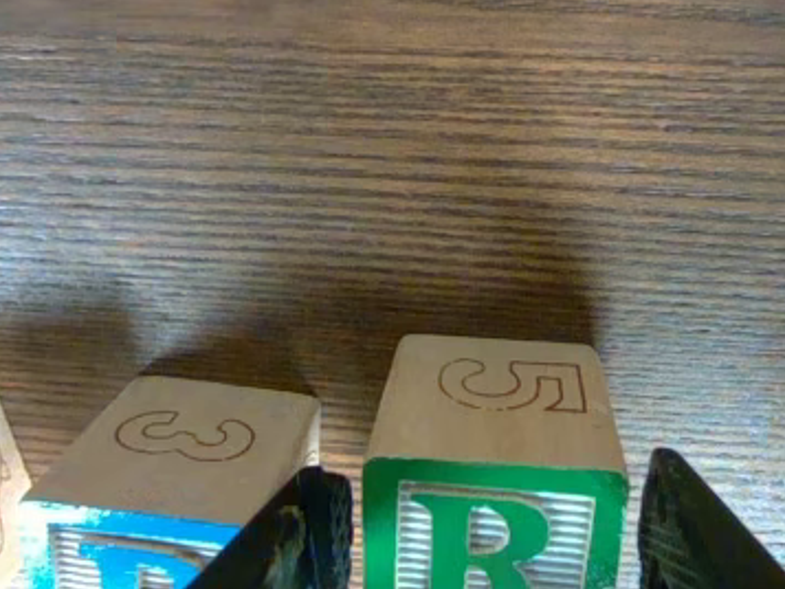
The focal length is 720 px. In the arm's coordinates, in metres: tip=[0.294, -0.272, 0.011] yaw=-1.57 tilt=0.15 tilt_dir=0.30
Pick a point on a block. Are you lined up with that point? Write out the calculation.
Block: pixel (495, 484)
Spot straight below the gripper: (463, 504)
Offset right in the picture ≈ 0.004 m
Offset up in the picture ≈ 0.011 m
Picture right, in the arm's axes = (cos(yaw), sin(yaw)) = (cos(-1.57), sin(-1.57)) = (0.001, -1.000)
Picture up, in the arm's axes = (-sin(yaw), cos(yaw)) = (1.000, 0.001)
Move = offset right × picture right + offset up × picture up = 0.004 × (0.001, -1.000) + 0.011 × (1.000, 0.001) = (0.011, -0.004) m
New position = tip + move = (0.294, -0.272) + (0.011, -0.004) = (0.305, -0.276) m
Length of the move = √(0.011² + (-0.004)²) = 0.012 m
Lined up (within 0.02 m)? 0.012 < 0.02, so yes
